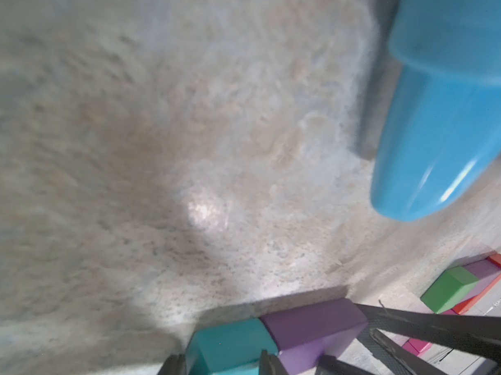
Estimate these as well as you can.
How far ahead of the fingertips, along the gripper's axis, is the dark purple block near (483, 269)?
=> about 12.3 cm
How far above or below the gripper's pointing line is the teal block near (223, 351) in the wrist camera image?
=> up by 0.7 cm
can u tell if the dark purple block near (483, 269) is left or right of gripper
=> right
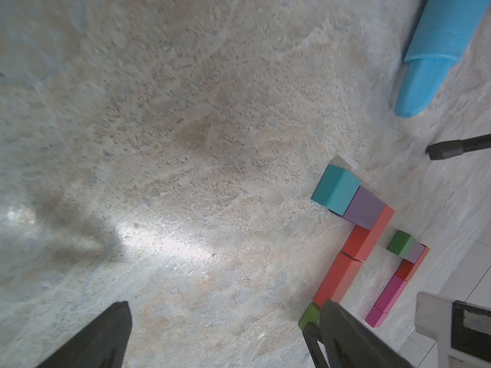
How far ahead of the fingertips, along the gripper's axis, is the teal block near (339, 184)?
=> about 7.7 cm
How far above or below the gripper's pointing line is the teal block near (339, 184) in the wrist camera image?
=> up by 2.3 cm
can u tell if the teal block near (339, 184) is left or right of gripper
=> right
